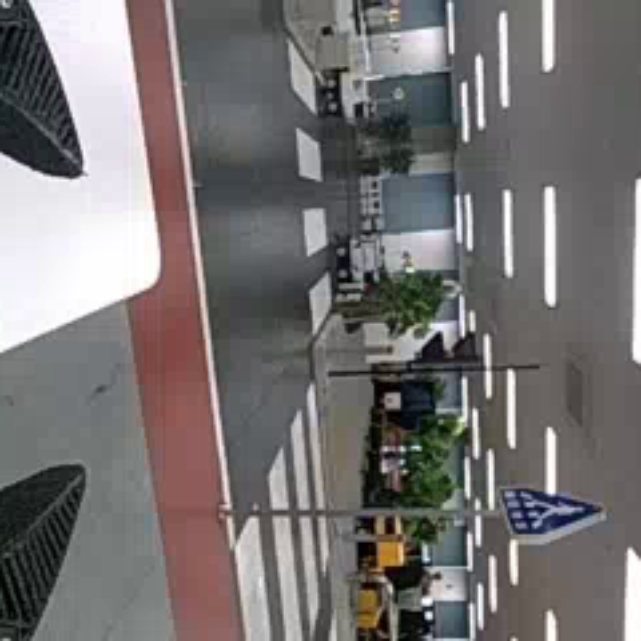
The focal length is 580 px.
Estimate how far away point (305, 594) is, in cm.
564.5
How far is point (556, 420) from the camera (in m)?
6.404
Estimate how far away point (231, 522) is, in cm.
342.8
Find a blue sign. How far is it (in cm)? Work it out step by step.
Pixel: (546, 514)
Endpoints: (506, 516), (602, 516)
Size in the image = 602 - 506 = 96 px
True size ≈ 46.0 cm
Distance from the camera = focal length * true size / size in the image = 580 * 46.0 / 96 = 277.9 cm
